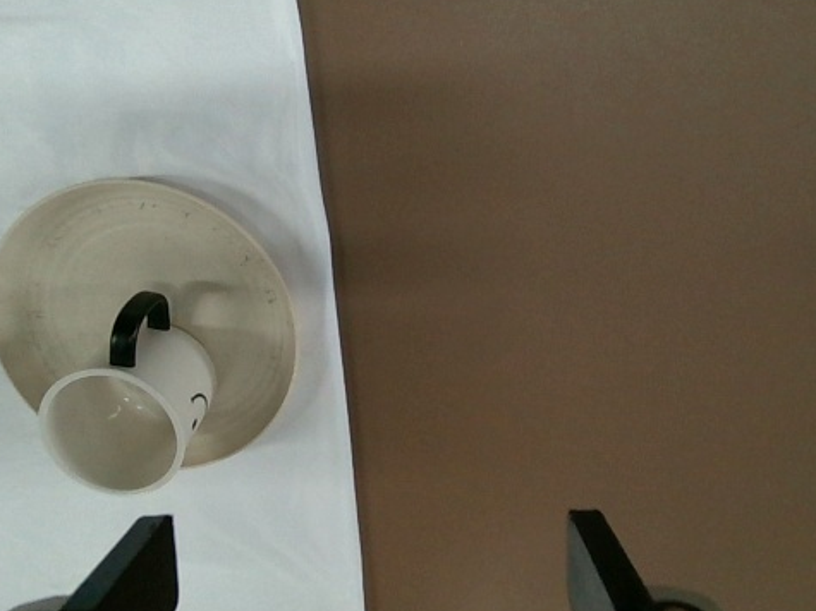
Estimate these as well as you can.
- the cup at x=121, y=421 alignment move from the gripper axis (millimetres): 211 left; 85 down
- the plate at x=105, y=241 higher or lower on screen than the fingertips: higher
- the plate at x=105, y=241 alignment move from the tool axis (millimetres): 210 left; 53 up
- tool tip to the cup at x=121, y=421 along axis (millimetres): 334
